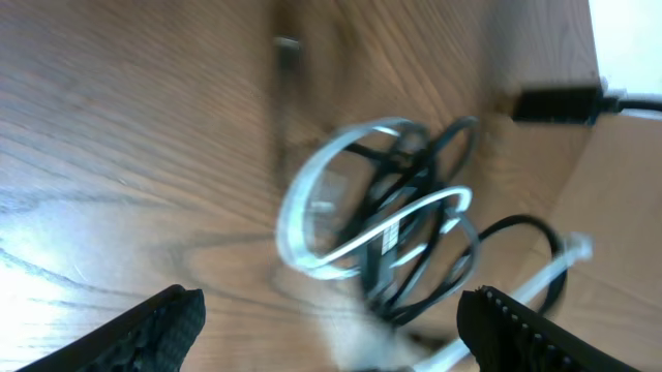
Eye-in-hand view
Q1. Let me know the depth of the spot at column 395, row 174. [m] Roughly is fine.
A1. ~0.38 m.

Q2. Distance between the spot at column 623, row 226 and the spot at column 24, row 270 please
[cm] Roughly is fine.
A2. ~104 cm.

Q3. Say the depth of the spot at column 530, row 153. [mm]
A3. ~648 mm.

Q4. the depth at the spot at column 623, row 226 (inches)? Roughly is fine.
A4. ~31 in.

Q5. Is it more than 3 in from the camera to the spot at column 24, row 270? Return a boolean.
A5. True

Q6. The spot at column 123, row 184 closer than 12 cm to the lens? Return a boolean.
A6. False

